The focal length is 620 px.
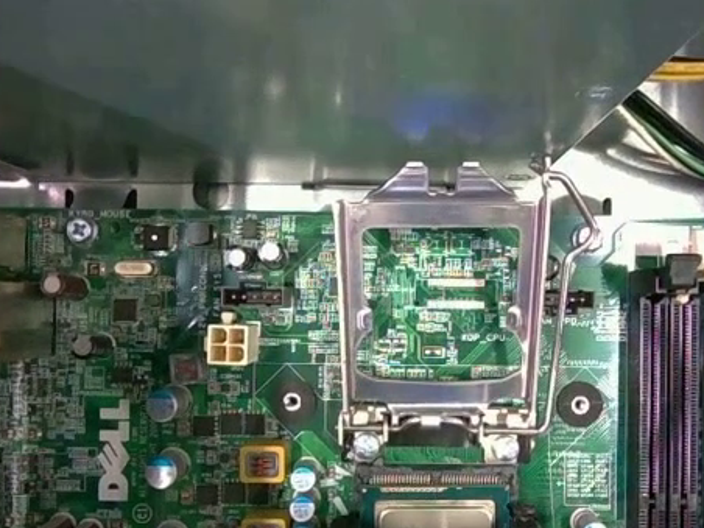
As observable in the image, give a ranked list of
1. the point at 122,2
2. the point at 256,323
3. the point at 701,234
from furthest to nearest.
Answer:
the point at 256,323, the point at 701,234, the point at 122,2

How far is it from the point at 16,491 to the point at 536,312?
14.1 cm

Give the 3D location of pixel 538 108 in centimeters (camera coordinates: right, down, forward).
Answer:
(3.1, -2.6, 10.1)

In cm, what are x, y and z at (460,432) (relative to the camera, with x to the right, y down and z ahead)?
(2.7, 4.3, 15.2)

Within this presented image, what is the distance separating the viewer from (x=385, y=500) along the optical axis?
151mm

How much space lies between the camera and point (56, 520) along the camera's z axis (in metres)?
0.157

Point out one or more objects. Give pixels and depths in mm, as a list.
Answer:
- green board [120, 387]: 163 mm

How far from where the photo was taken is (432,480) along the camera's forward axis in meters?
0.152

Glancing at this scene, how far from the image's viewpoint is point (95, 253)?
0.167 m

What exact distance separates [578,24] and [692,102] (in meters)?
0.120

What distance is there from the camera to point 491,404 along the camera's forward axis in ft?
0.502

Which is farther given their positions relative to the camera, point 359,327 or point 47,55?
point 359,327

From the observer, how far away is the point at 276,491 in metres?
0.156

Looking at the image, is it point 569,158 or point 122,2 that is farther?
point 569,158

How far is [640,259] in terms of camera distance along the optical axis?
15.6cm

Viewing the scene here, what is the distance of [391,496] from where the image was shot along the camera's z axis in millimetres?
152

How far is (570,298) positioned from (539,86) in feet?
0.255

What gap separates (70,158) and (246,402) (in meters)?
0.072
